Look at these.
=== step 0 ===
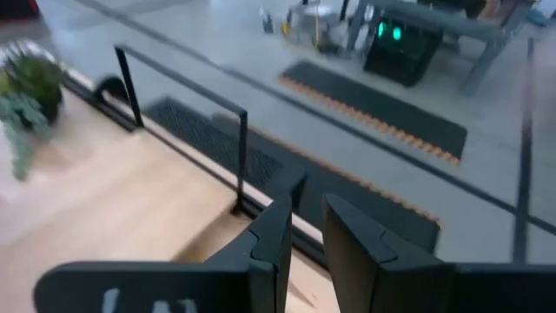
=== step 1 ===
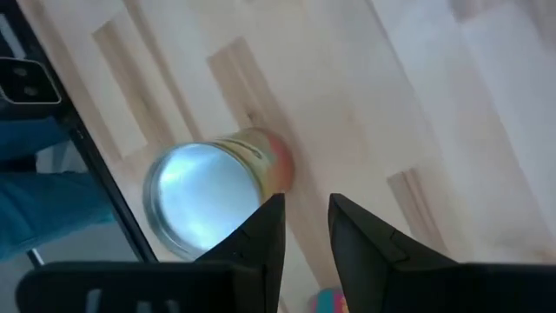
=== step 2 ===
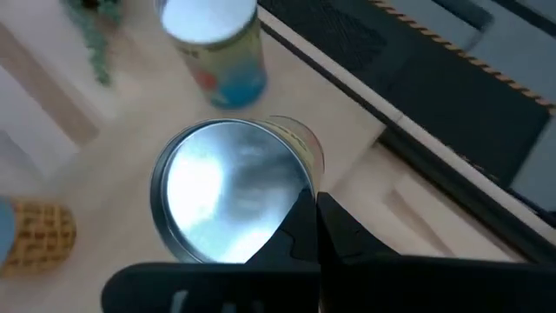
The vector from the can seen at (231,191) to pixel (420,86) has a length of 122 cm.
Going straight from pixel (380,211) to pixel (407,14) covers 145 cm.
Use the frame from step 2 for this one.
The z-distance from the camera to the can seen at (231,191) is 13 cm.
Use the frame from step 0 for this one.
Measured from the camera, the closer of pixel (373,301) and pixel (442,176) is pixel (373,301).
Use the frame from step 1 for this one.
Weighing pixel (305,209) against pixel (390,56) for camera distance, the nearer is pixel (390,56).
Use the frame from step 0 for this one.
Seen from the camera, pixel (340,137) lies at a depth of 192 cm.
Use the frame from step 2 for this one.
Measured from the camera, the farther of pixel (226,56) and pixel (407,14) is pixel (407,14).
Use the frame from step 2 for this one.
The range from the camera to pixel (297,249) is 6 cm.
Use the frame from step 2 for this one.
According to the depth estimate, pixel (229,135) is 13 cm from the camera.
